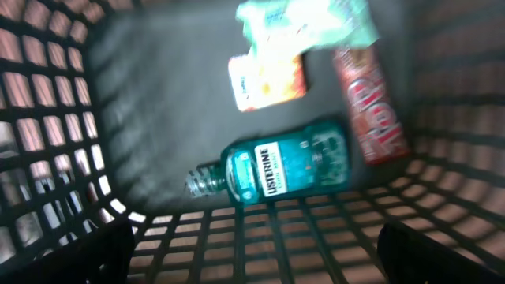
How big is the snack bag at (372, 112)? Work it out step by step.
True size ~ 13.0 cm
Opposite edges: (351, 50), (388, 159)
Size in pixels = sqrt((388 - 351)**2 + (159 - 50)**2) = 115 px
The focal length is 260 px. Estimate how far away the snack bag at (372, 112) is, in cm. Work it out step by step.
Depth = focal length * true size / size in pixels = 260 * 13.0 / 115 = 29.4 cm
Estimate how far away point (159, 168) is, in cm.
30.2
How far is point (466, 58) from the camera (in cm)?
22.4
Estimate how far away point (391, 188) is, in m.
0.291
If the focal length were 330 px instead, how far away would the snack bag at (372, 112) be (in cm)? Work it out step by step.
Depth = focal length * true size / size in pixels = 330 * 13.0 / 115 = 37.3 cm
